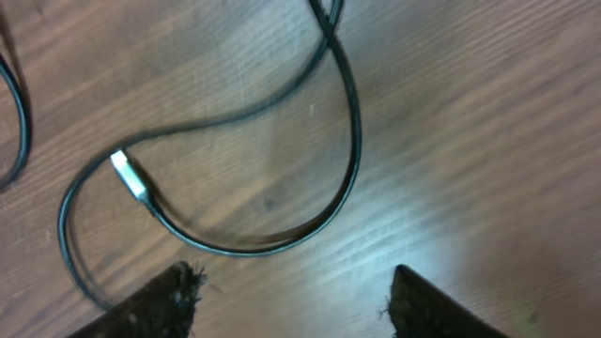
<question>How far off is the spot at pixel (203, 223) from whoever took this picture? Use cm.</question>
<answer>It's 18.8 cm away.</answer>
<question>What's the straight distance from the spot at pixel (303, 51) over to the spot at pixel (75, 23)? Use cm.</question>
<answer>About 12.1 cm apart.</answer>
<question>Of the two, the spot at pixel (303, 51) and the spot at pixel (482, 272), which one is farther back?</question>
<answer>The more distant is the spot at pixel (482, 272).</answer>
<question>Of the spot at pixel (30, 175) and the spot at pixel (75, 23), which lies nearer to the camera?</question>
<answer>The spot at pixel (75, 23) is nearer.</answer>
<question>What's the camera depth reading for the spot at pixel (511, 26)? Use cm.</question>
<answer>Estimated at 13.8 cm.</answer>
<question>Distance of the spot at pixel (116, 287) from the lens? Use cm.</question>
<answer>That's 21.1 cm.</answer>
